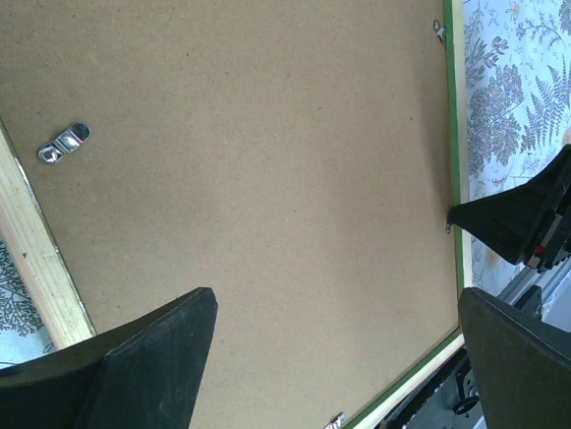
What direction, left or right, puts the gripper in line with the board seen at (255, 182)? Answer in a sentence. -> To bring the tool in line with the board seen at (255, 182), nudge it left.
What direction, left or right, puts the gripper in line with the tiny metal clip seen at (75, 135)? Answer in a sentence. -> To bring the tool in line with the tiny metal clip seen at (75, 135), nudge it left.
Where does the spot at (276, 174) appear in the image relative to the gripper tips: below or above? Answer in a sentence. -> The spot at (276, 174) appears above the gripper tips in the image.
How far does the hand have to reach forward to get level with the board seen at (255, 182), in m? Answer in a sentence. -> The along-axis distance from the fingertips to the board seen at (255, 182) works out to 0.107 metres.
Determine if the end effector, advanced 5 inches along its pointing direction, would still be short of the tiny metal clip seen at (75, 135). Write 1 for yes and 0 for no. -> 0
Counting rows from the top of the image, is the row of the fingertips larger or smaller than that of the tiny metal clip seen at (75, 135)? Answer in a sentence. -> The row number is larger for the fingertips.
